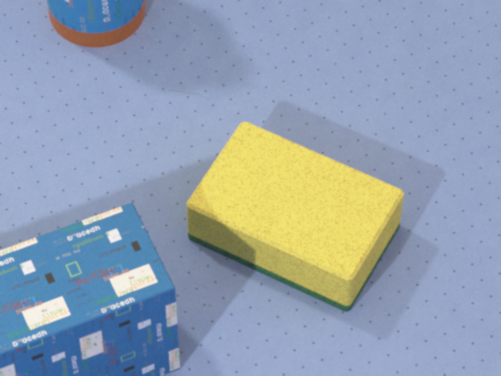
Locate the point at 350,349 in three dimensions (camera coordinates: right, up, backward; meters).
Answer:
(0.059, -0.095, -1.118)

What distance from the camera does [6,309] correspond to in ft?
3.366

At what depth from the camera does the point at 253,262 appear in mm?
1142

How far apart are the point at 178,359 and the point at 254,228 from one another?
0.090 m

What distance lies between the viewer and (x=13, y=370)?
40.54 inches

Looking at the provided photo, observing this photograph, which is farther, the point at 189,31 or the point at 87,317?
the point at 189,31

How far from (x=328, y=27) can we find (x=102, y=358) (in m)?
0.311

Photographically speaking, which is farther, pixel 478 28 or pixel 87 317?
pixel 478 28

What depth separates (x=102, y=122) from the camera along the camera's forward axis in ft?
3.974

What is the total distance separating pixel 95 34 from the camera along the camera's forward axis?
48.60 inches

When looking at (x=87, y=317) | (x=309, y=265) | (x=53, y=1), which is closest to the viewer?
(x=87, y=317)

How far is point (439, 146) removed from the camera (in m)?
1.201

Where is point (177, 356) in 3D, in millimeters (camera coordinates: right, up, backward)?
(-42, -97, -1096)

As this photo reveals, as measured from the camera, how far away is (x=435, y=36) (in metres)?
1.252

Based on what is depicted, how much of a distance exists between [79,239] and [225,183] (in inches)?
4.77

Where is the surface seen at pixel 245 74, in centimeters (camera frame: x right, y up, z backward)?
(-0.3, 7.4, -123.4)

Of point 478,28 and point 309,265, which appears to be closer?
point 309,265

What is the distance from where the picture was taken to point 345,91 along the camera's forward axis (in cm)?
122.6

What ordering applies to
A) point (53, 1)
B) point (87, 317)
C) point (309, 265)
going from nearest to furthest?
1. point (87, 317)
2. point (309, 265)
3. point (53, 1)

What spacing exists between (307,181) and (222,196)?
5.2 centimetres

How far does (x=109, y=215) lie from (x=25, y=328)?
0.084 metres

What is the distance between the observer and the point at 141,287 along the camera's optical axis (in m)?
1.034

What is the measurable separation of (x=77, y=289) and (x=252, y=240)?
0.132 meters
